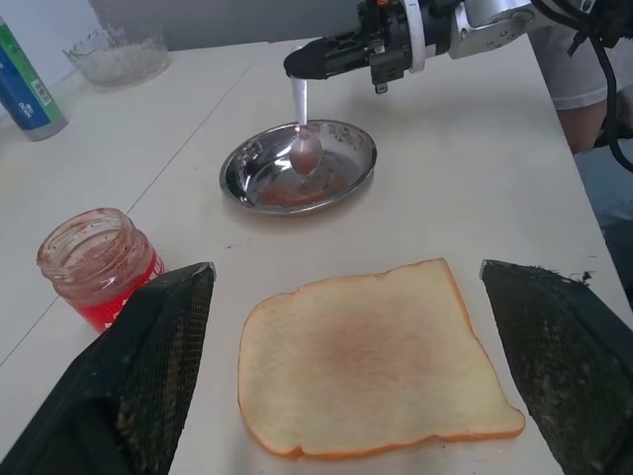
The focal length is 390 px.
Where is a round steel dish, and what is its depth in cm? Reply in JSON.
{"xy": [258, 177], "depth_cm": 36.3}
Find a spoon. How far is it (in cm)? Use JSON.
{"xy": [307, 152], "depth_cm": 35.2}
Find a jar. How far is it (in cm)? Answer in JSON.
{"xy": [95, 259], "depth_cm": 20.4}
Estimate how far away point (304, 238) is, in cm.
30.1
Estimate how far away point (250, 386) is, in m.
0.209
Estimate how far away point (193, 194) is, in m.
0.371
